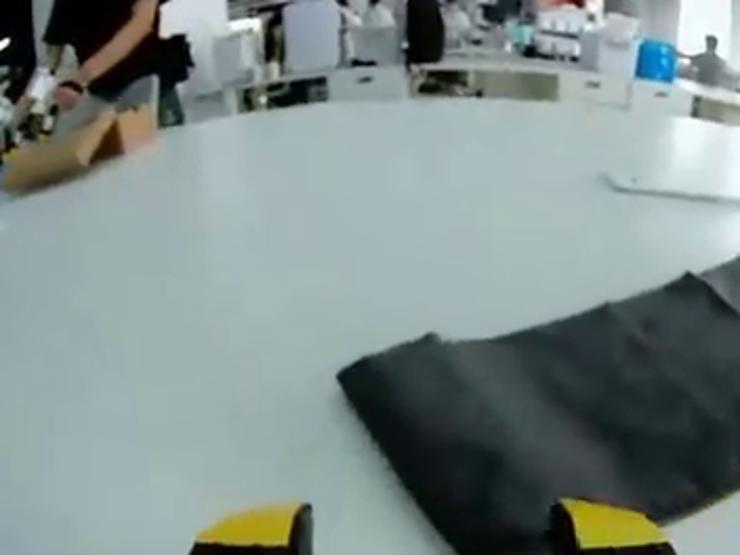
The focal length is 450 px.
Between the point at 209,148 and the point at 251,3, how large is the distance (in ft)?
19.647

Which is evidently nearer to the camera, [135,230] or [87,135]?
[135,230]

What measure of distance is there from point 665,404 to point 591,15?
6296mm

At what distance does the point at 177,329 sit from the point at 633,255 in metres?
0.301

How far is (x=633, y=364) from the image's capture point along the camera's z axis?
0.582ft

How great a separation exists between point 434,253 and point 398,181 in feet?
0.517

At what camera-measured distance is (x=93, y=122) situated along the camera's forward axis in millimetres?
754

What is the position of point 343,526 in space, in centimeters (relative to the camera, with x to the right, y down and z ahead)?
(-1.1, 8.3, 13.3)

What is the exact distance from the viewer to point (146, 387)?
205 millimetres

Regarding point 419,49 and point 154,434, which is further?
point 419,49

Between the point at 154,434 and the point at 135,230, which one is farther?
the point at 135,230

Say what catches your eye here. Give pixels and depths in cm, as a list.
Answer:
- white table (116,371): 21.8 cm

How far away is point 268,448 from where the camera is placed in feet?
0.545

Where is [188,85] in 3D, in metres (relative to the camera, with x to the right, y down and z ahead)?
(-1.073, -1.117, 2.265)

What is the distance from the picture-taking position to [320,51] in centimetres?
205.9

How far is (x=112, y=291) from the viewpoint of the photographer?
30.1 centimetres

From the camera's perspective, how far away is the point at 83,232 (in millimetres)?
439

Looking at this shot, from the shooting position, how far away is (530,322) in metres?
0.218
